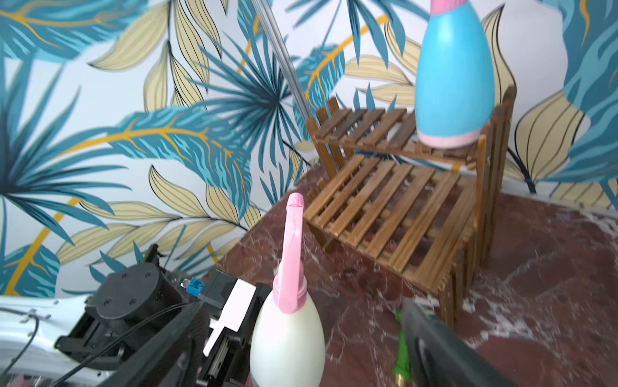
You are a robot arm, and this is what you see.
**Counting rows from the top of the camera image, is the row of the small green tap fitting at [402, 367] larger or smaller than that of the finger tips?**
larger

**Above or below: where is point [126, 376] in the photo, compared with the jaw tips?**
below

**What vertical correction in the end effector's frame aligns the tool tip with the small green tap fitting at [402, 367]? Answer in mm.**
down by 300 millimetres

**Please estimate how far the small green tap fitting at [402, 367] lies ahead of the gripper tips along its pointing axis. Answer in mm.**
129 millimetres

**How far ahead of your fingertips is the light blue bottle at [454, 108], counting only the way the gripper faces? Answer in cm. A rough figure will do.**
19 centimetres

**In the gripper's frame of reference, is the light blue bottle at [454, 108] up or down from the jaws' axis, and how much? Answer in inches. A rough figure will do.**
up by 2 inches

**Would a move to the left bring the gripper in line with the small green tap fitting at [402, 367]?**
no

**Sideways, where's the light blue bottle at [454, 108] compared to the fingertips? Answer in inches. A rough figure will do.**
right by 7 inches

